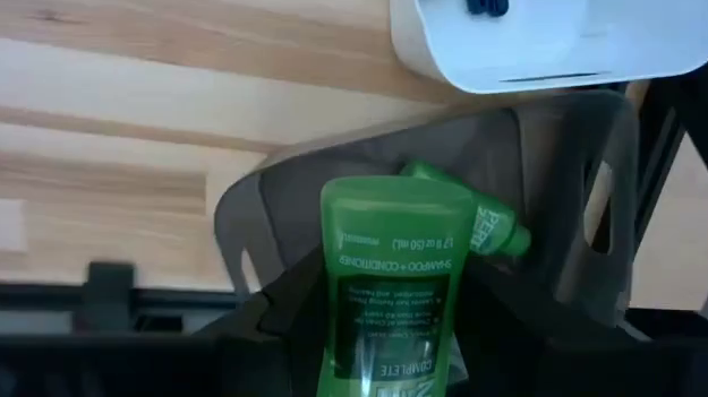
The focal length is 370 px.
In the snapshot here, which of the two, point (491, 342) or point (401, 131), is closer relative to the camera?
point (491, 342)

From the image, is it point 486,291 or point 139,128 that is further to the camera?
point 139,128

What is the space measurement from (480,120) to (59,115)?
9.77 inches

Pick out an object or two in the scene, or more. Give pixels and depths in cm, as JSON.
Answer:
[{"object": "dark translucent bin", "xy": [580, 219], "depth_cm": 24.7}, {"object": "small green bottle", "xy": [393, 276], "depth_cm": 7.8}]

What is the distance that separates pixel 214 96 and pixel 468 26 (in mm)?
153

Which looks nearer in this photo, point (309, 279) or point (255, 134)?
point (309, 279)

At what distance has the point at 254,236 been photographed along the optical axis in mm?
240

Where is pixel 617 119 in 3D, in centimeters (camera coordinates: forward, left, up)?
(23.7, -17.2, 5.2)

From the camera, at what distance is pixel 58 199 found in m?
0.216

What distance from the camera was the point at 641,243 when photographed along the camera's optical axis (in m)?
0.290

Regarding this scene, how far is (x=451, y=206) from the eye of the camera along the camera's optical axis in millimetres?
78

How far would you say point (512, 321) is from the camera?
2.64 inches

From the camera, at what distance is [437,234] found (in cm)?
7.8

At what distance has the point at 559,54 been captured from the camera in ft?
0.746

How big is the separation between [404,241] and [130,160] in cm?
20.0

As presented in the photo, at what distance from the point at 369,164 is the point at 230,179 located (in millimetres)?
87

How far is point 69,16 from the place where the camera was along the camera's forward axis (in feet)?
0.616

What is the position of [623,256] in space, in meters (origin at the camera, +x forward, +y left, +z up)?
(0.262, -0.194, -0.042)
